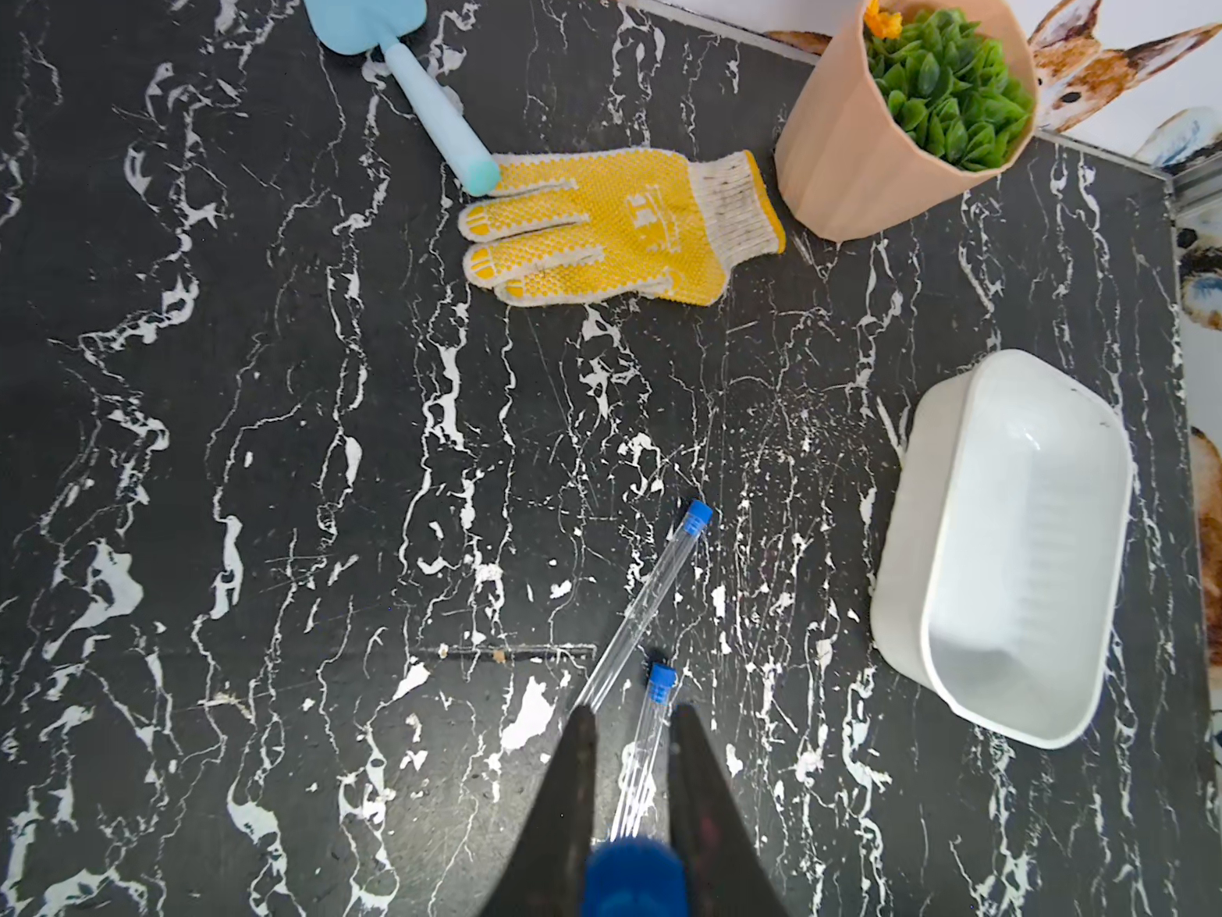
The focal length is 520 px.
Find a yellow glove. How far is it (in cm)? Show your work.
Position in the image: (614, 224)
Endpoints: (460, 227), (780, 226)
Apparent size = √((780 - 460)² + (227 - 226)²) = 320 px
True size ≈ 23.3 cm
Distance = focal length × true size / apparent size = 520 × 23.3 / 320 = 37.9 cm
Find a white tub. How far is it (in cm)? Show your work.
Position in the image: (903, 538)
Endpoints: (890, 517), (1119, 569)
Apparent size = √((1119 - 890)² + (569 - 517)²) = 235 px
True size ≈ 17.8 cm
Distance = focal length × true size / apparent size = 520 × 17.8 / 235 = 39.4 cm
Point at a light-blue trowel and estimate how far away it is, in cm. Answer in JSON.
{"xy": [421, 87], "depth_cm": 32.9}
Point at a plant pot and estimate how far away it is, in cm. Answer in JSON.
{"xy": [850, 159], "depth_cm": 33.3}
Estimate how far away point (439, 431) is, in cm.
33.0
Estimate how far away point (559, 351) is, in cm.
35.6
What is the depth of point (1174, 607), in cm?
49.5
